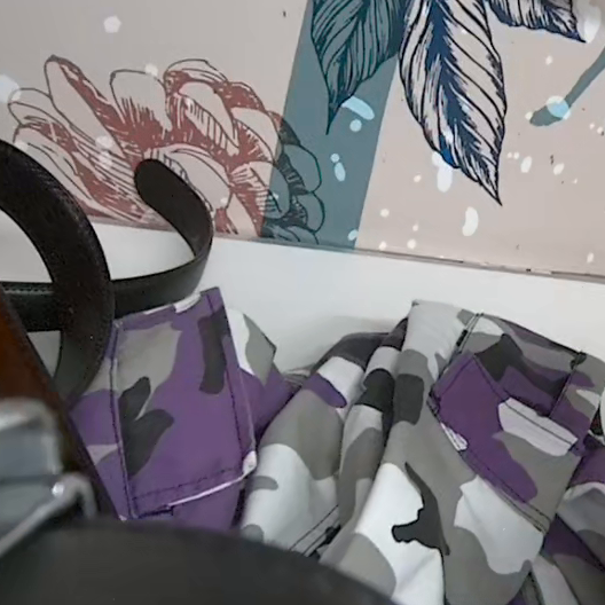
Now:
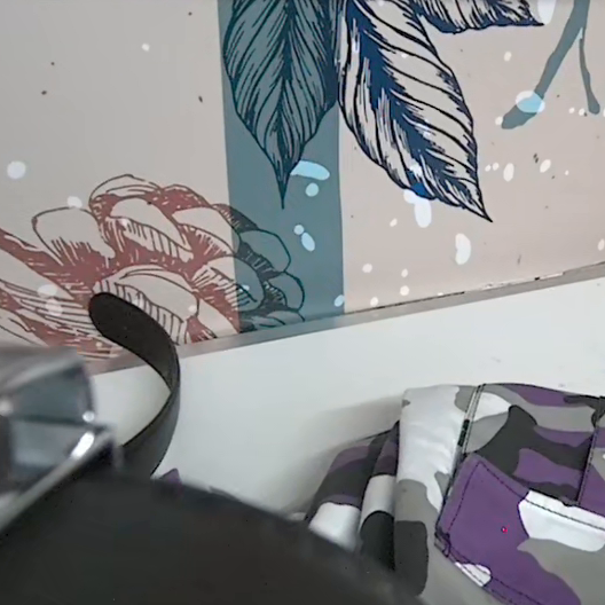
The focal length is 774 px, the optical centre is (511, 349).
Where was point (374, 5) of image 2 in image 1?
out of view
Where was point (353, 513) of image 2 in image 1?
[358, 370]
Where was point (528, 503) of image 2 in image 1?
[507, 406]
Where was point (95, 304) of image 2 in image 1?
[142, 168]
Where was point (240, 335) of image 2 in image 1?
[259, 237]
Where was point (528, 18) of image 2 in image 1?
[574, 33]
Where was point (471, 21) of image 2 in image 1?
[526, 19]
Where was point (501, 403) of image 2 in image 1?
[496, 329]
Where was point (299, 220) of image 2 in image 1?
[337, 149]
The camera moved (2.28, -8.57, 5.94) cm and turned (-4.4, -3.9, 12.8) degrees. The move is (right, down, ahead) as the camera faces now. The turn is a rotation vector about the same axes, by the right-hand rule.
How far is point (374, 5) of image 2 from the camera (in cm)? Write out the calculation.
In image 1: out of view, so can't triangulate
Depth ~ 54.9 cm
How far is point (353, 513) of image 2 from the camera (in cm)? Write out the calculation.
In image 1: (358, 370)
Lens distortion: small, but non-square pixels can throw off triangulation
Depth ~ 39.4 cm
